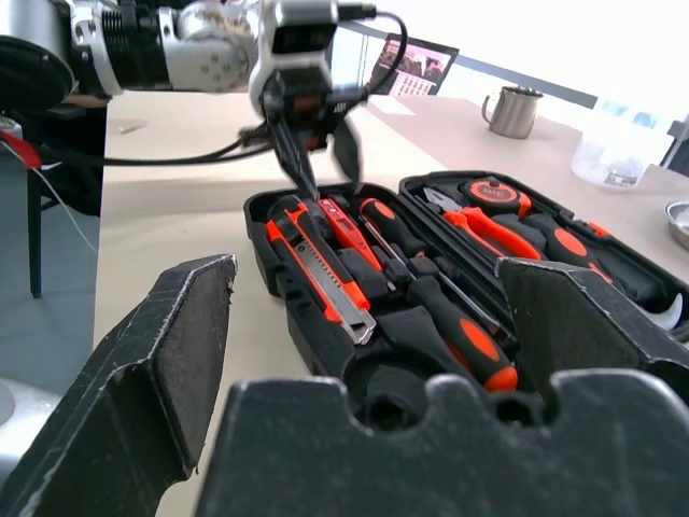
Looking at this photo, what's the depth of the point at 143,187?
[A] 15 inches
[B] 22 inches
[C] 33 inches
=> [A] 15 inches
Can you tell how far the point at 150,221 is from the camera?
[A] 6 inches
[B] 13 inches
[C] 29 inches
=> [B] 13 inches
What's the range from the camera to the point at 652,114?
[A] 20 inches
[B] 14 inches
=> [A] 20 inches
